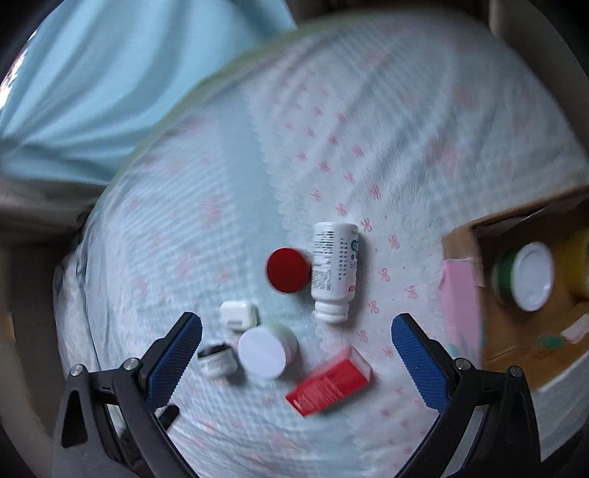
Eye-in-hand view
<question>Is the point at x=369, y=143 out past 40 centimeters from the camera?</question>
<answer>no</answer>
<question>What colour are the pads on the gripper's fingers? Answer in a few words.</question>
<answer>Dark blue</answer>
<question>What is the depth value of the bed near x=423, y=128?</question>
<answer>22.4 centimeters</answer>
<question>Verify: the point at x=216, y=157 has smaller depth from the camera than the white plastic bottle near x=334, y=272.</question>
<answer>no</answer>
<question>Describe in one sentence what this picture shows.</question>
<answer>A robot gripper with two blue-padded fingers hovers over a patterned cloth scattered with small containers and a small box, with an open cardboard box of items at the right.</answer>
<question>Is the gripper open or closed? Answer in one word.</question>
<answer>Open</answer>
